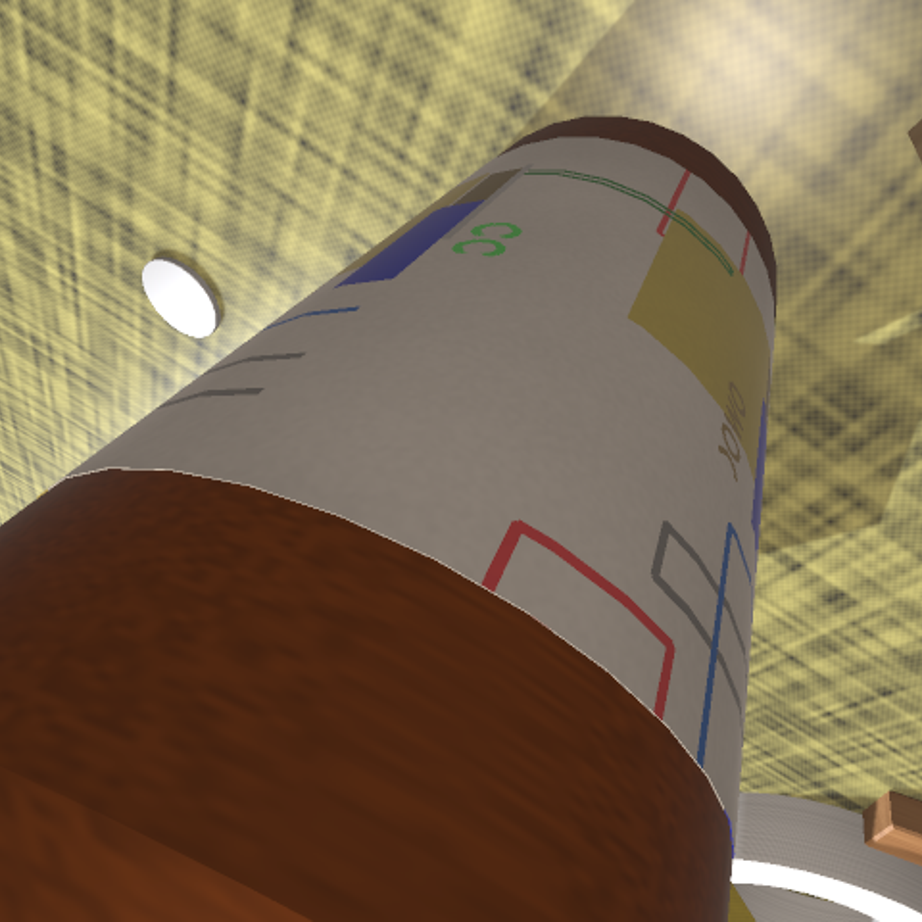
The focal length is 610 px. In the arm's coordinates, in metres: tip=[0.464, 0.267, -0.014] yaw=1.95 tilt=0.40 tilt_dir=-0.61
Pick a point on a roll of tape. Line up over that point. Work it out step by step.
Roll of tape: at (832, 869)
Going straight down, the gripper lands at: (545, 670)
Error right in the image ≈ 0.097 m
Error up in the image ≈ -0.110 m
Image right, in the arm's axes = (cos(yaw), sin(yaw)) = (cos(1.95), sin(1.95)) = (-0.370, 0.929)
Image up, in the arm's axes = (-sin(yaw), cos(yaw)) = (-0.929, -0.370)
Move = error right · image right + error up · image up = 0.097 · (-0.370, 0.929) + (-0.110) · (-0.929, -0.370) = (0.066, 0.131) m
New position = tip + move = (0.464, 0.267) + (0.066, 0.131) = (0.530, 0.398) m
Length of the move = √(0.066² + 0.131²) = 0.147 m
Lined up before the move (within 0.02 m)? 0.147 ≥ 0.02, so no
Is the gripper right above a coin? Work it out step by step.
Coin: at (181, 296)
Going straight down, the gripper lands at: (545, 670)
Error right in the image ≈ -0.114 m
Error up in the image ≈ 0.057 m
Image right, in the arm's axes = (cos(yaw), sin(yaw)) = (cos(1.95), sin(1.95)) = (-0.370, 0.929)
Image up, in the arm's axes = (-sin(yaw), cos(yaw)) = (-0.929, -0.370)
Move = error right · image right + error up · image up = -0.114 · (-0.370, 0.929) + 0.057 · (-0.929, -0.370) = (-0.011, -0.127) m
New position = tip + move = (0.464, 0.267) + (-0.011, -0.127) = (0.453, 0.140) m
Length of the move = √((-0.011)² + (-0.127)²) = 0.127 m
Lined up (within 0.02 m)? 0.127 ≥ 0.02, so no
